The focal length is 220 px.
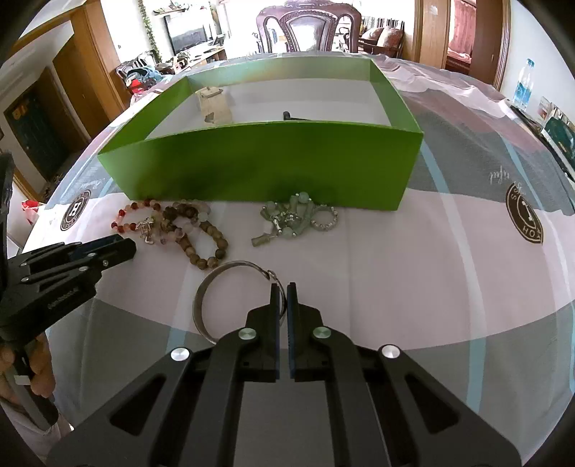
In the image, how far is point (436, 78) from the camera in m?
0.368

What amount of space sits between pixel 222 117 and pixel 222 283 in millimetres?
198

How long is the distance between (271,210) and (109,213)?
0.678 feet

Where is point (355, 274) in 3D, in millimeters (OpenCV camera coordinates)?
(46, 27, 137)

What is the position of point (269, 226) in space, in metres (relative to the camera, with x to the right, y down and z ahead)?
(-0.011, -0.005, 0.165)

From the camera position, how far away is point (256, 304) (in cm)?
13.4

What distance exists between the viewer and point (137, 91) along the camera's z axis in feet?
6.395

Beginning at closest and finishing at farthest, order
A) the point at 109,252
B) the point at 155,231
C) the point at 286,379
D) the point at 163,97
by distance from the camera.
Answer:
the point at 286,379 → the point at 109,252 → the point at 155,231 → the point at 163,97

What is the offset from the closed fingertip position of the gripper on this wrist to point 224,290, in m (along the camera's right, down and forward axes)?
(-0.041, 0.002, 0.013)

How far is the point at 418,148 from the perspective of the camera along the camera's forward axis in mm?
105

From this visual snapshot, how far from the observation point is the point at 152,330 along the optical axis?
0.129m

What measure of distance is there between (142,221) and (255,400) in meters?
0.187

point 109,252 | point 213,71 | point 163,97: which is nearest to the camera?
point 109,252

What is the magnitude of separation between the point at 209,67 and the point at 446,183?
0.727 meters

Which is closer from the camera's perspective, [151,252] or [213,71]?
[151,252]

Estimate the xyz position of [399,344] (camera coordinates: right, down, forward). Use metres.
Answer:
(0.069, 0.066, 0.108)

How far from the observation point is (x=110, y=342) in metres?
0.123

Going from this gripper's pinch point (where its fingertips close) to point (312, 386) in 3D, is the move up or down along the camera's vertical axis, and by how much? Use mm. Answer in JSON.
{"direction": "down", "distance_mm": 49}

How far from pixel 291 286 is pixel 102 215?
0.253 meters

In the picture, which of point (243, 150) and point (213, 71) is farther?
point (213, 71)

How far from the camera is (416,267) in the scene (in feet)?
0.434

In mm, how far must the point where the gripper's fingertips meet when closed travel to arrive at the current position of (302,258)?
30

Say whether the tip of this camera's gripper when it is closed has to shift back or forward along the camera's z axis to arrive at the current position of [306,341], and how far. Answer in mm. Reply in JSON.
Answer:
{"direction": "back", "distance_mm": 52}

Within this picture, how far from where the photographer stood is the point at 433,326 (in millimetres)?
108

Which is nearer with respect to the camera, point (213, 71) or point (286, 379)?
point (286, 379)

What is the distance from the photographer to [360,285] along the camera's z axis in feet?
0.434

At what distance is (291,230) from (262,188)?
0.039m
